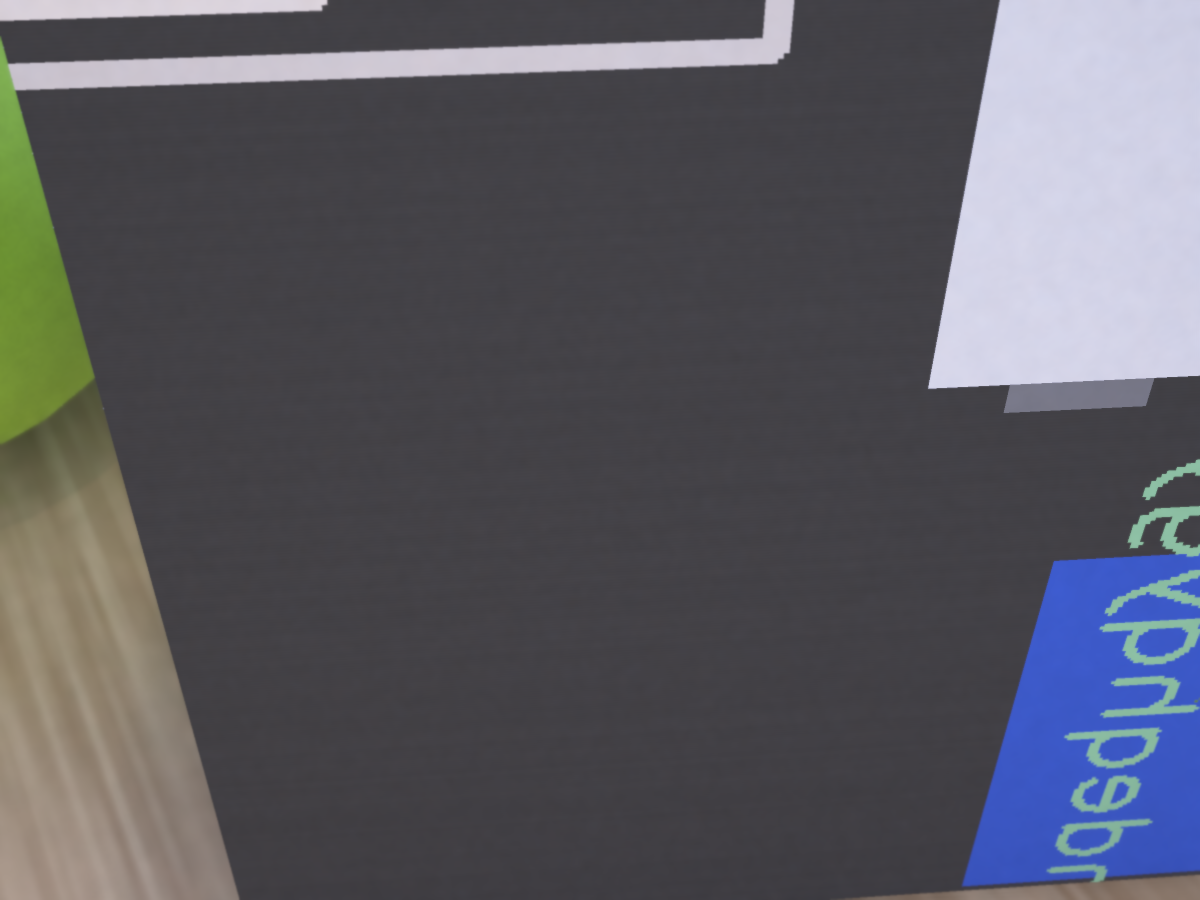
[request] The surface at 583,370 from the surface at 571,452, distance?
[reply] 9 mm
[request] The surface at 649,391 from the surface at 85,153, distance?
a: 22 mm
b: 93 mm
c: 46 mm
[reply] c: 46 mm
[request] The surface at 769,417 from the surface at 438,715, distance?
a: 46 mm
b: 28 mm
[reply] a: 46 mm
